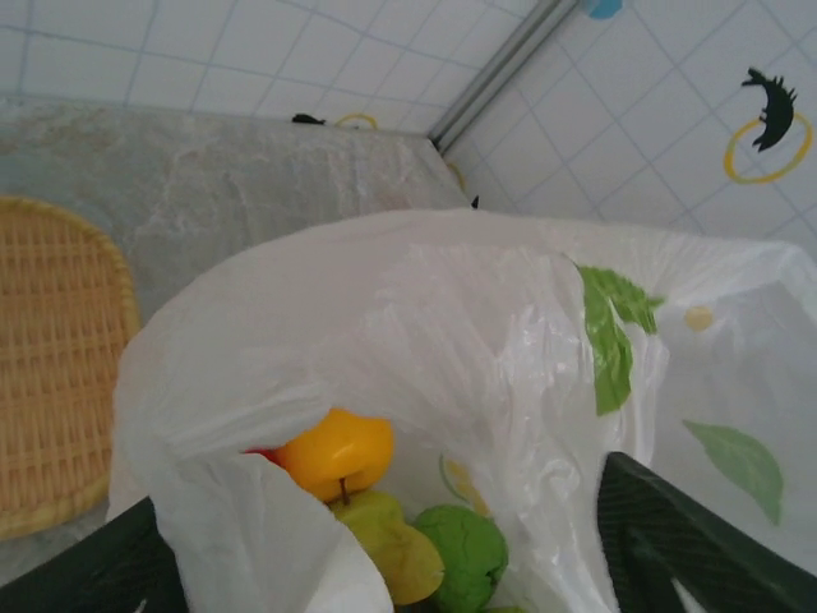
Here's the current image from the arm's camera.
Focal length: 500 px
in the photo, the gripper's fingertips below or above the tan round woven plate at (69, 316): below
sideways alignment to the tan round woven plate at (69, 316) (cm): 21 to the left
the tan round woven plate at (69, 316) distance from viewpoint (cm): 30
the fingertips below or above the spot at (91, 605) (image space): above
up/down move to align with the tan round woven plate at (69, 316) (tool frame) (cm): 7 down
